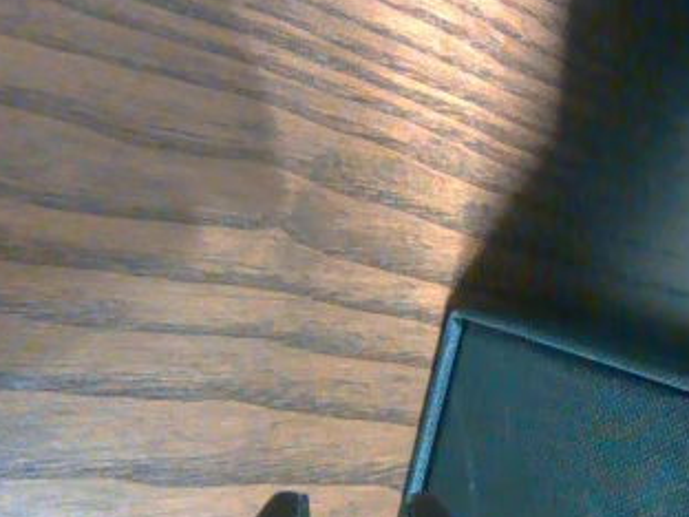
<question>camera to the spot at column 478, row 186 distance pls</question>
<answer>Around 16.6cm.</answer>
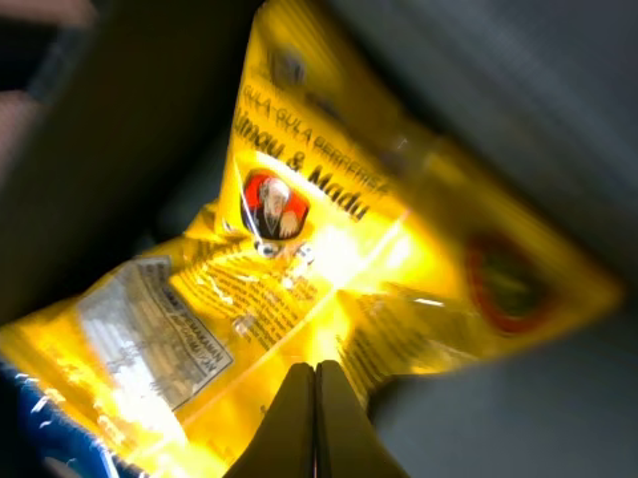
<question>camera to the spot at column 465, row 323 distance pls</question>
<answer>Around 12.0cm.</answer>
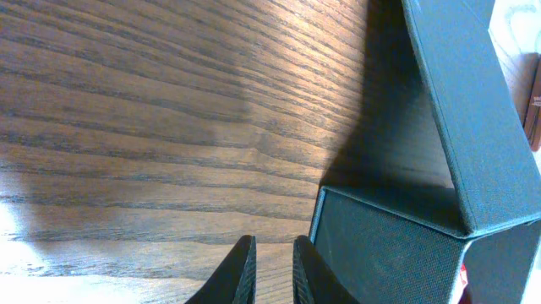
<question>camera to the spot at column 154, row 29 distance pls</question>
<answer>Around 10.2cm.</answer>
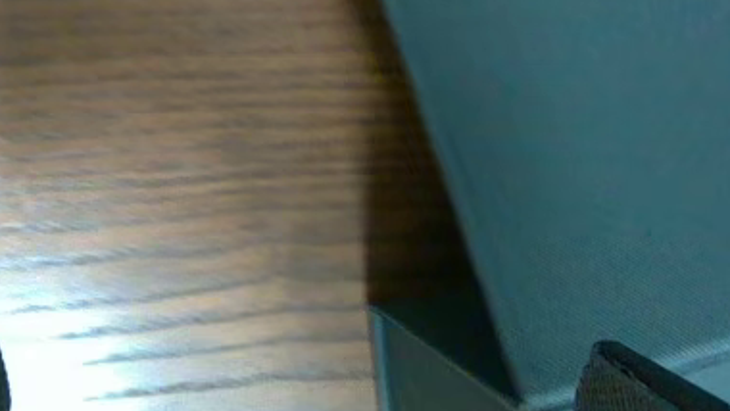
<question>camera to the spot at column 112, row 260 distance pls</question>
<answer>Around 17.7cm.</answer>
